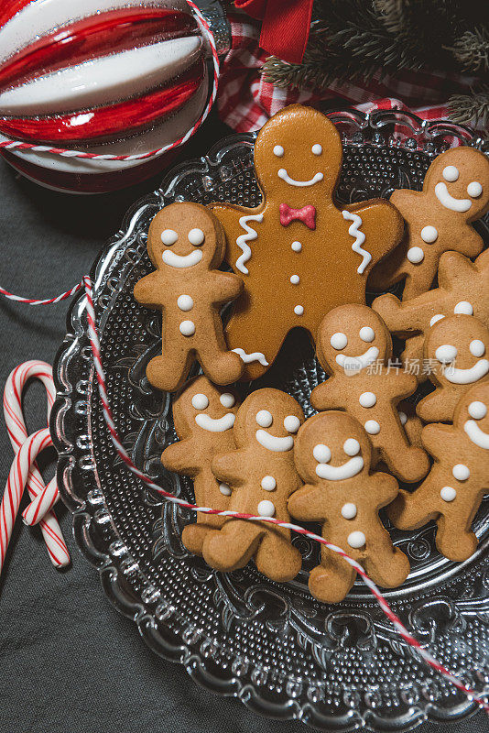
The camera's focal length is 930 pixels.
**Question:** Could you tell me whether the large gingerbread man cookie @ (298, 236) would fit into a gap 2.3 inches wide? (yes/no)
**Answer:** No

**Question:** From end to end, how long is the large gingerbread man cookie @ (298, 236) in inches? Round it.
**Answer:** 5 inches

